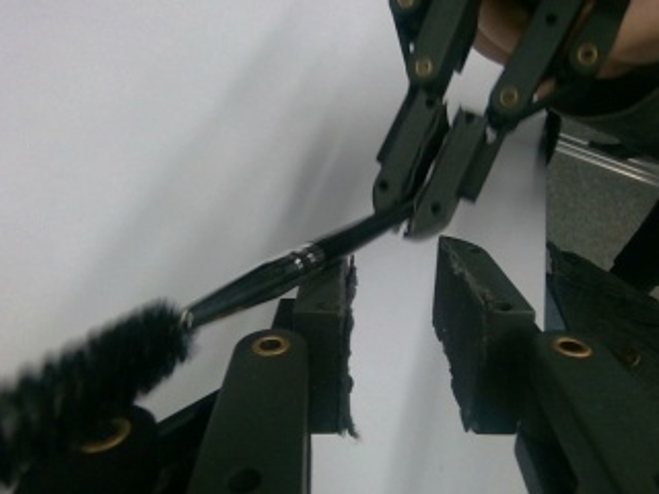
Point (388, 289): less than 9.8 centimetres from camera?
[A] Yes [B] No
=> B
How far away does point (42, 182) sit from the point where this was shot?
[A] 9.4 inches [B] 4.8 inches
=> A
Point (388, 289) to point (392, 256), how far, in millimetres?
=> 20 millimetres.
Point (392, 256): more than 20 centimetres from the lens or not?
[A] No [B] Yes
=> B
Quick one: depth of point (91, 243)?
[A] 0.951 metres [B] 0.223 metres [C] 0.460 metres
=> B
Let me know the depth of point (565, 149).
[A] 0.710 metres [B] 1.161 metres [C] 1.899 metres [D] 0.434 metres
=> B
